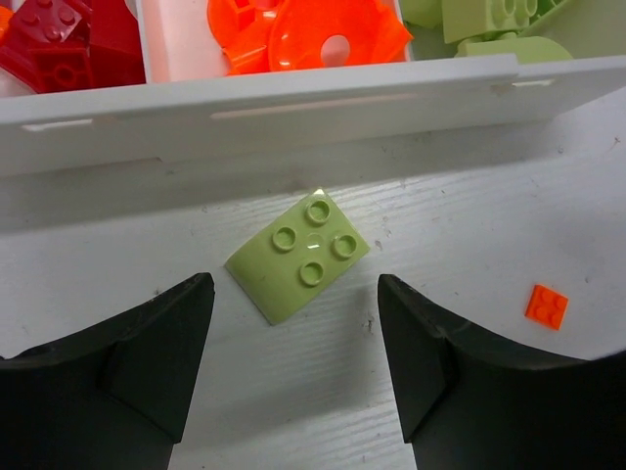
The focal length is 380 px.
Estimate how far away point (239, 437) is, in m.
0.150
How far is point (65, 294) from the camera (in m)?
0.146
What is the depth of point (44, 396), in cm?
5.6
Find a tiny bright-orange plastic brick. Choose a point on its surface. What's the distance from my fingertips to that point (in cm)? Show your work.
Where the fingertips would meet: pixel (300, 282), depth: about 14.9 cm
Tiny bright-orange plastic brick: pixel (546, 308), depth: about 17.3 cm
Ahead = object depth - fingertip depth = 17.3 - 14.9 = 2.4 cm
Right of the fingertips: about 11.1 cm
Down from the fingertips: about 1.5 cm
Total distance = sqrt(ahead^2 + right^2 + down^2) = sqrt(2.4^2 + 11.1^2 + 1.5^2) = 11.5 cm
